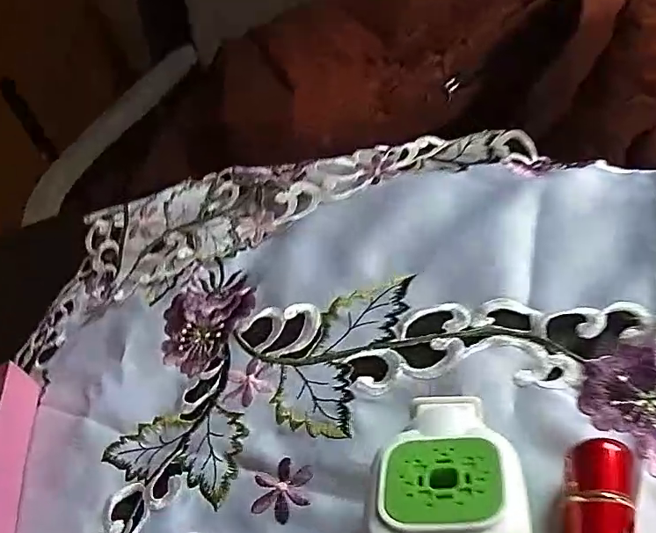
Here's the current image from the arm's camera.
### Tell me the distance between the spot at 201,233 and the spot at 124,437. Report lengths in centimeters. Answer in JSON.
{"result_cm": 14.8}

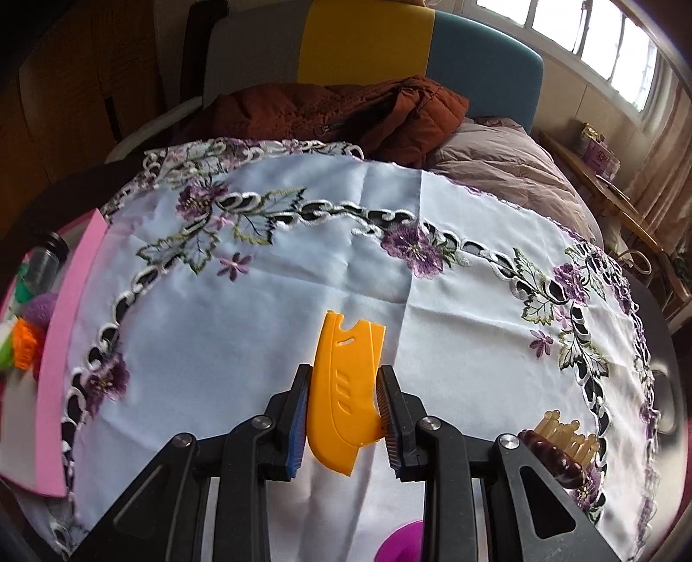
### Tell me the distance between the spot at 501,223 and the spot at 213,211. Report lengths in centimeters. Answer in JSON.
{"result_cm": 32.2}

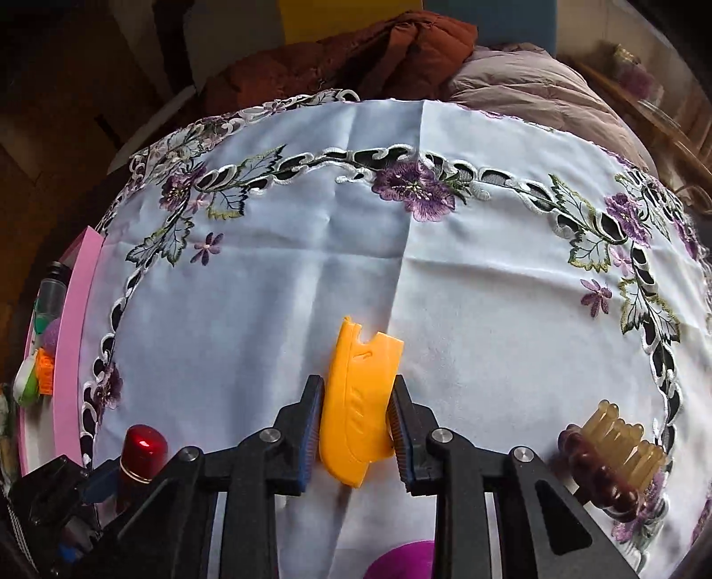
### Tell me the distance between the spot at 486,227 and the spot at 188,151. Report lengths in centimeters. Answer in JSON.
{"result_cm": 33.4}

